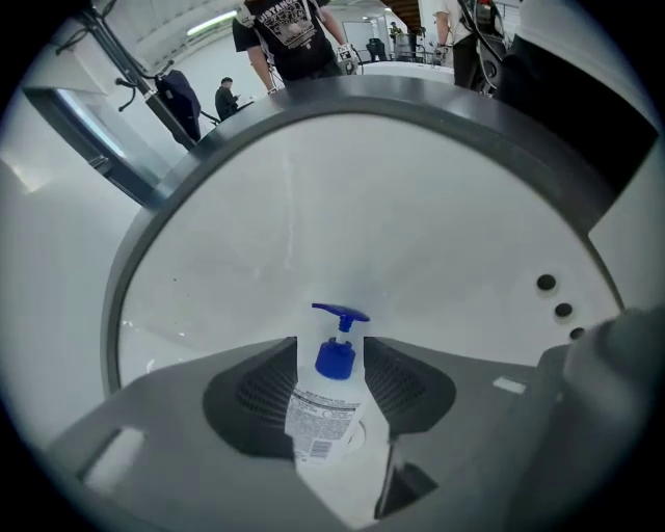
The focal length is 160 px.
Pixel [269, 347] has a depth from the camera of 3.1 inches.
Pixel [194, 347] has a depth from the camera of 4.8 inches.
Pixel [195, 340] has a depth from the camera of 4.8 inches.
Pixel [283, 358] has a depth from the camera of 3.1 inches.
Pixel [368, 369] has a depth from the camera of 3.7 inches.
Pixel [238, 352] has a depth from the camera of 2.6 inches.
